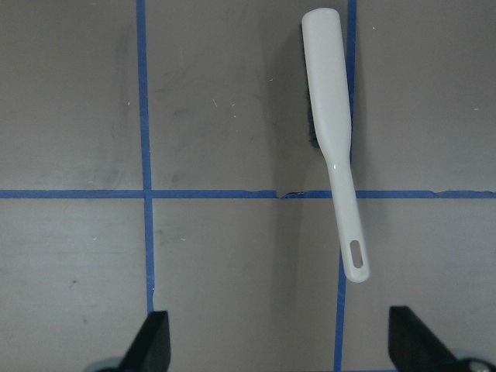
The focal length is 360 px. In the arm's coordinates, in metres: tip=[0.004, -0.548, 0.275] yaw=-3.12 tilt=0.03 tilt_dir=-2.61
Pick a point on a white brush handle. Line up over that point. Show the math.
White brush handle: at (321, 25)
Where the gripper would land: (255, 215)
Offset right in the image ≈ 0.066 m
Offset up in the image ≈ 0.203 m
Image right, in the arm's axes = (cos(yaw), sin(yaw)) = (cos(-3.12), sin(-3.12)) = (-1.000, -0.022)
Image up, in the arm's axes = (-sin(yaw), cos(yaw)) = (0.022, -1.000)
Move = offset right × image right + offset up × image up = 0.066 × (-1.000, -0.022) + 0.203 × (0.022, -1.000) = (-0.062, -0.204) m
Target = tip + move = (0.004, -0.548) + (-0.062, -0.204) = (-0.058, -0.752) m
Distance to move = √((-0.062)² + (-0.204)²) = 0.213 m
Lined up already (within 0.02 m)? 0.213 ≥ 0.02, so no
